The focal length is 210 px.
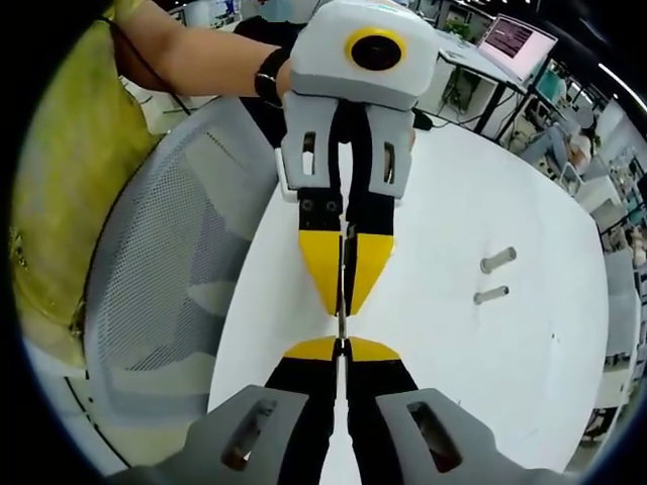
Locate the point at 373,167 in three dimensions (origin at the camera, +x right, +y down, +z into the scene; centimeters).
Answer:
(2.1, -4.3, 11.2)

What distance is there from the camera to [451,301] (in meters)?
0.258

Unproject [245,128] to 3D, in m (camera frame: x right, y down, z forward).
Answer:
(-0.127, -0.163, 0.250)

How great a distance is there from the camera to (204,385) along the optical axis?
21.5cm

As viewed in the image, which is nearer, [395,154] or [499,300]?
[395,154]

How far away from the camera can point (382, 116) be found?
0.360 feet

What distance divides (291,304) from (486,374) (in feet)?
0.997

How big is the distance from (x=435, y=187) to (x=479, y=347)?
26.8 centimetres

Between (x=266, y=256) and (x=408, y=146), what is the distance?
219mm

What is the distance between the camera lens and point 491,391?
0.201 metres

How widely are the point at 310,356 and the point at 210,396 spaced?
24.3 centimetres

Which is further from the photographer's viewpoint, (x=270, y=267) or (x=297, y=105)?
(x=270, y=267)

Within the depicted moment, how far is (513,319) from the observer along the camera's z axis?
0.246m

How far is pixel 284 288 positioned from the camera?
0.840ft

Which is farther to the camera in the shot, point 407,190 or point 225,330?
point 407,190

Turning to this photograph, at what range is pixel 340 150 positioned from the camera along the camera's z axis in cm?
34.9

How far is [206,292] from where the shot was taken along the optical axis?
25.2 cm
